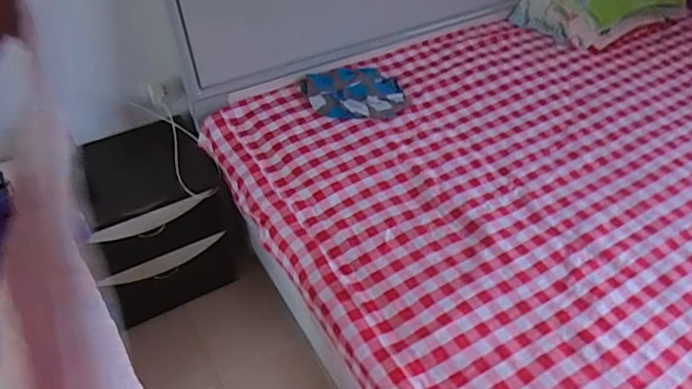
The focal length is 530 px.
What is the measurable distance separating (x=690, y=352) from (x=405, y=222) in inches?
22.23

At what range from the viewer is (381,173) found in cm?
123.3

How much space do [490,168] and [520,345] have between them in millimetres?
462

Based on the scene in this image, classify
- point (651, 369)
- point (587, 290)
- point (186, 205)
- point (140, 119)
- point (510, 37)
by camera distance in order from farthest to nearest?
point (510, 37), point (140, 119), point (186, 205), point (587, 290), point (651, 369)

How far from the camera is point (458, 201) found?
117.1 cm

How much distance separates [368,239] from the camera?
1.121 m

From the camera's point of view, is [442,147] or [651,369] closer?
[651,369]

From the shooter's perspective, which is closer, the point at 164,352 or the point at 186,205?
the point at 186,205

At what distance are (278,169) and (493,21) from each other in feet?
2.976

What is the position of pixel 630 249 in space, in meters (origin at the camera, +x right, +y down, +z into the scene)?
(0.583, 0.113, 1.083)

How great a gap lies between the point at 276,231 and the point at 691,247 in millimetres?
873

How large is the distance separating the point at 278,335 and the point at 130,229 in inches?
18.73

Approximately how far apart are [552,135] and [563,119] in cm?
7.6

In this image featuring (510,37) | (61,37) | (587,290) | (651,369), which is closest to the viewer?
(651,369)

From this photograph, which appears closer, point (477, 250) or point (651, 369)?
point (651, 369)

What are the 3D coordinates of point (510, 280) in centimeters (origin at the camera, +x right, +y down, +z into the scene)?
(31.8, 16.6, 102.3)

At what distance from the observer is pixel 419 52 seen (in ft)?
5.221

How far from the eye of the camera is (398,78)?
1.491m

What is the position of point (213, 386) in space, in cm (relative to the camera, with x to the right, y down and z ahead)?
(-34.5, 50.3, 137.9)

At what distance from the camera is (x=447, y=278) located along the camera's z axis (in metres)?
1.036

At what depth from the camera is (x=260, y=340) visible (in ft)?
4.696

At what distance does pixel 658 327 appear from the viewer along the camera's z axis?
0.954 m

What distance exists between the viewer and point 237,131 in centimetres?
135.9
